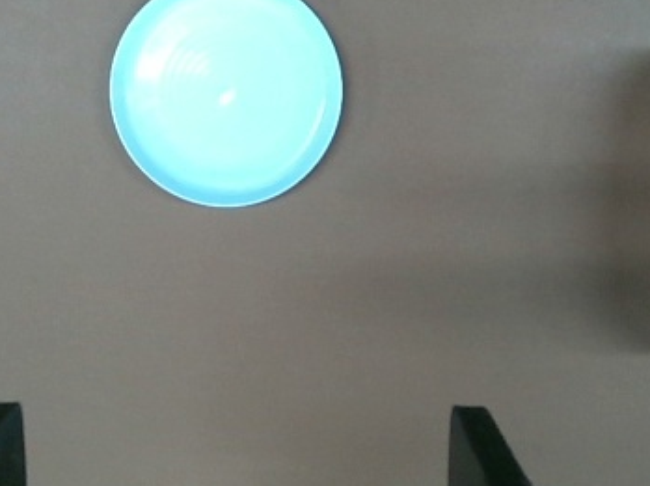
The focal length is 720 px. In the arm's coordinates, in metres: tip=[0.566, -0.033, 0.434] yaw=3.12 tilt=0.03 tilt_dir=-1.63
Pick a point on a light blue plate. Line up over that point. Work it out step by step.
Light blue plate: pixel (228, 71)
Going straight down, the gripper lands at: (269, 218)
Gap right in the picture: about -0.032 m
Gap up in the picture: about 0.121 m
Picture right, in the arm's axes = (cos(yaw), sin(yaw)) = (cos(3.12), sin(3.12)) = (-1.000, 0.022)
Picture up, in the arm's axes = (-sin(yaw), cos(yaw)) = (-0.022, -1.000)
Move = gap right * picture right + gap up * picture up = -0.032 * (-1.000, 0.022) + 0.121 * (-0.022, -1.000) = (0.029, -0.122) m
Goal = tip + move = (0.566, -0.033) + (0.029, -0.122) = (0.595, -0.155) m
Distance to move = sqrt(0.029^2 + (-0.122)^2) = 0.125 m
Lined up before moving (within 0.02 m)? 0.125 >= 0.02, so no
